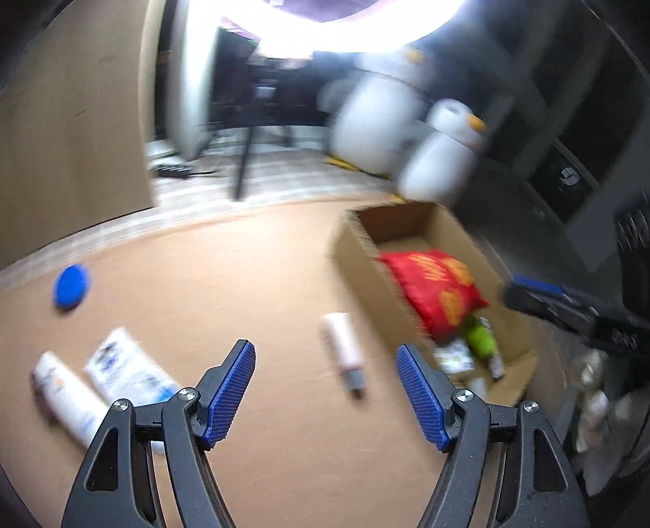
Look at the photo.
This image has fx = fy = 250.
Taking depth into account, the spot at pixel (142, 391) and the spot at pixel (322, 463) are 16.1 cm apart.
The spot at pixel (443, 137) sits 29.4 cm from the camera.
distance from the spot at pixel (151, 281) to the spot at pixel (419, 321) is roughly 26.5 cm
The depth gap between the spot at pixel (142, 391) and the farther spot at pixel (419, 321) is 6.4 cm.
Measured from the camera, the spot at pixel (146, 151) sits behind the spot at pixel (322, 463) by 4.2 cm.
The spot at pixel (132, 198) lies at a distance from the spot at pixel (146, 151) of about 6.3 cm.
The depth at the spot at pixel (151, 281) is 21.0 cm.
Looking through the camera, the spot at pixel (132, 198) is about 23.4 cm away.
